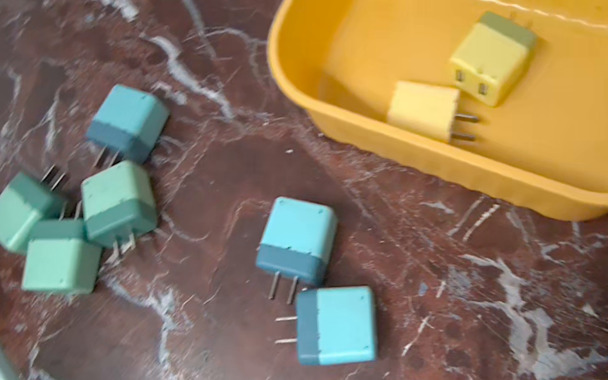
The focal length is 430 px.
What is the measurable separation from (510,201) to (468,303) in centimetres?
6.5

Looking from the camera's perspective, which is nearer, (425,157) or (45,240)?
(425,157)

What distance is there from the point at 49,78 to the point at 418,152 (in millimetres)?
342

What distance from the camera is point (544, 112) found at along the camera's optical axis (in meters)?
0.28

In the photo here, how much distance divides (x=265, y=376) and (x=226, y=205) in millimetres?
116

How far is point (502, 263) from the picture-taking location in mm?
257

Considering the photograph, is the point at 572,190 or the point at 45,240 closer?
the point at 572,190

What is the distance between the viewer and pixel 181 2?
407mm

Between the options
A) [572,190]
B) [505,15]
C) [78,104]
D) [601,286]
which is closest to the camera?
[572,190]

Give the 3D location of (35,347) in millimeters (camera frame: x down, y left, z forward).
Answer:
(107, 190, 329)

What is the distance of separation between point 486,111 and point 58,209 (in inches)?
12.49

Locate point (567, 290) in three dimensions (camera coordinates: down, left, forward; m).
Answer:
(0.057, -0.160, 0.242)

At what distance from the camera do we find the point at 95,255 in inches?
13.04

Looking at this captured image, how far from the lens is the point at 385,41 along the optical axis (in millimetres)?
331

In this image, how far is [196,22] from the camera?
39.4cm

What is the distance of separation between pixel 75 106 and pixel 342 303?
289mm

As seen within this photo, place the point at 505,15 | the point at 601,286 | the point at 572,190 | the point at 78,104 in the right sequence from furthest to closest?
the point at 78,104 > the point at 505,15 > the point at 601,286 > the point at 572,190

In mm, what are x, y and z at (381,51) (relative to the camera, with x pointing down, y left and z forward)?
(-96, -60, 329)

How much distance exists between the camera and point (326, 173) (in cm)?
31.2

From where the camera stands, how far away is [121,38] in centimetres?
41.2

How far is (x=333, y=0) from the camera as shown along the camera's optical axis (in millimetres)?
328

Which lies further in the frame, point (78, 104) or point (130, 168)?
point (78, 104)

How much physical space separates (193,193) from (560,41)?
11.21 inches
